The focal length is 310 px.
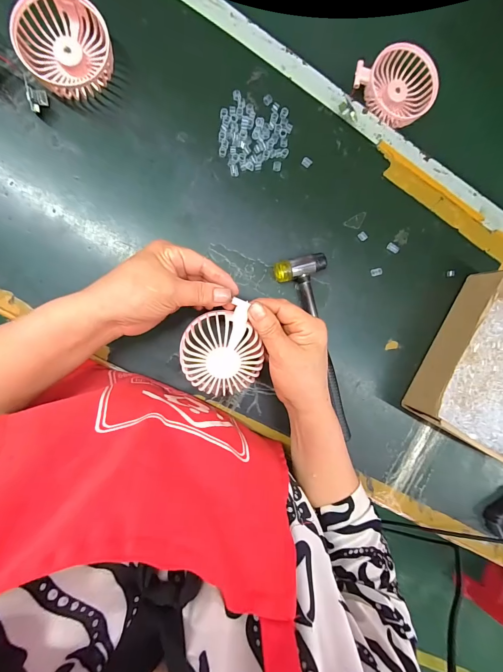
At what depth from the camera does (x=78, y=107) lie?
33.7cm

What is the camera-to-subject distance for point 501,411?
1.365 ft

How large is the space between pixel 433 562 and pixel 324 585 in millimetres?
1378

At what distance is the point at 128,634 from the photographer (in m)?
0.15

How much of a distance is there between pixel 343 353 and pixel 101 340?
28.6 cm

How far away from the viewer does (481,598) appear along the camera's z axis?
3.642ft

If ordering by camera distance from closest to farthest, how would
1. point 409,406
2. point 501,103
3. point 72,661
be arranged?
1. point 72,661
2. point 409,406
3. point 501,103

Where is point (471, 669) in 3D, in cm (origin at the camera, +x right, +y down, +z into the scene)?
(88.7, 134.6, 124.9)

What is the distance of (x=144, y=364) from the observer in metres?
0.37

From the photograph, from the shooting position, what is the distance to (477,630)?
131.4 centimetres

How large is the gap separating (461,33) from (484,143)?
0.18 m

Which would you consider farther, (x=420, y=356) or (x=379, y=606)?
(x=420, y=356)

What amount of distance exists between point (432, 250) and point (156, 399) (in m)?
0.39

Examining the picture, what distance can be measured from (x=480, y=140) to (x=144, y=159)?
0.62 m

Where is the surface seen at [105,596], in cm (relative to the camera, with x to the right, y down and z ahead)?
(-7.8, 13.9, 16.5)

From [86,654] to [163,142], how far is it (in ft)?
1.38

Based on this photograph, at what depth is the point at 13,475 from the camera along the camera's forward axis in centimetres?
19.1

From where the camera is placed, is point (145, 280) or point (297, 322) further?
point (297, 322)

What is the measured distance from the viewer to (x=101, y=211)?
353 mm

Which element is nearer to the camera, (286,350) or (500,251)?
(286,350)

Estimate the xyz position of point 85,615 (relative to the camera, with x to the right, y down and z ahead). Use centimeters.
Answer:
(-8.2, 13.8, 15.3)

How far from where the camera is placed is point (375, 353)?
16.29 inches

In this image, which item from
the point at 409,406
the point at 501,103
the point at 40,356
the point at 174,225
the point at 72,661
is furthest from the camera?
the point at 501,103
